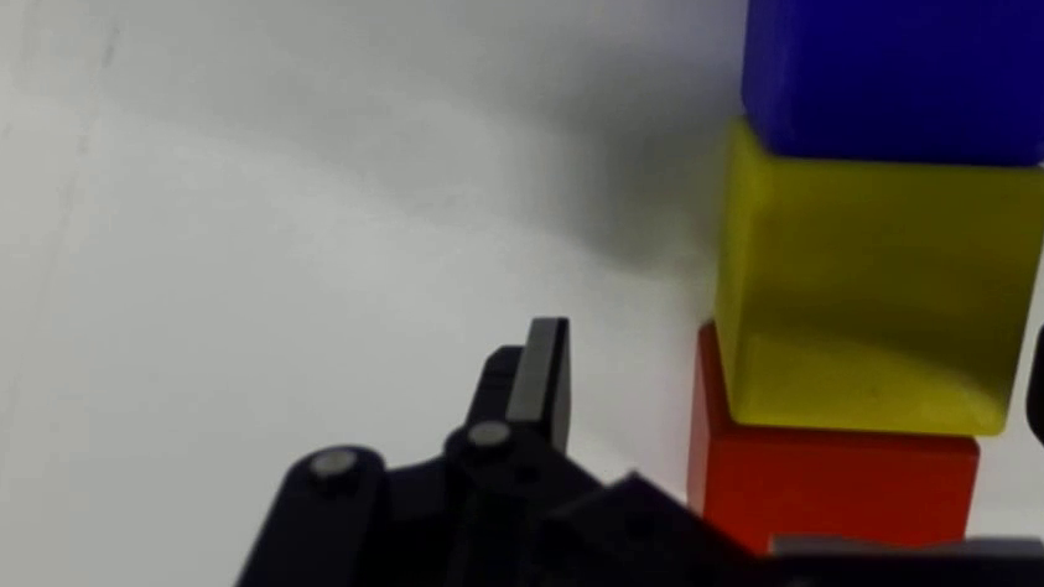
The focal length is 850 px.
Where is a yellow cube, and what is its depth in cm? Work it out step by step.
Pixel: (877, 252)
Endpoints: (850, 428), (892, 164)
Span in pixels = sqrt((892 - 850)^2 + (428 - 164)^2) = 267 px
True span ≈ 4.9 cm
Depth = focal length * true span / span in pixels = 850 * 4.9 / 267 = 15.6 cm
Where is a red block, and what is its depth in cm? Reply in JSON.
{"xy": [872, 487], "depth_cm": 15.8}
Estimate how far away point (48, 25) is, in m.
0.18
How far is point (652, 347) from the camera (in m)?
0.20
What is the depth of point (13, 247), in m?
0.20
